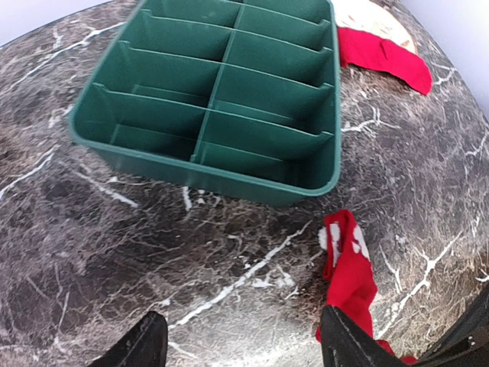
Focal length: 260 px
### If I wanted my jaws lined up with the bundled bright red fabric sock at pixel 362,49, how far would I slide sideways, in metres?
0.191 m right.

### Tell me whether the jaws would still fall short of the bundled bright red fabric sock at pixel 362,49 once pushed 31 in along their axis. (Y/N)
N.

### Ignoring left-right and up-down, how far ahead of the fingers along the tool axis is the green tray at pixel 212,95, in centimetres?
18.2 cm.

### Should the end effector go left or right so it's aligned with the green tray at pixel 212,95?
Left.

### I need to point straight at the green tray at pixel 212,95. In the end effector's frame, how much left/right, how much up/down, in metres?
0.025 m left, then 0.065 m up.

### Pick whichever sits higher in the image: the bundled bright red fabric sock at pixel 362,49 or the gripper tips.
The bundled bright red fabric sock at pixel 362,49.

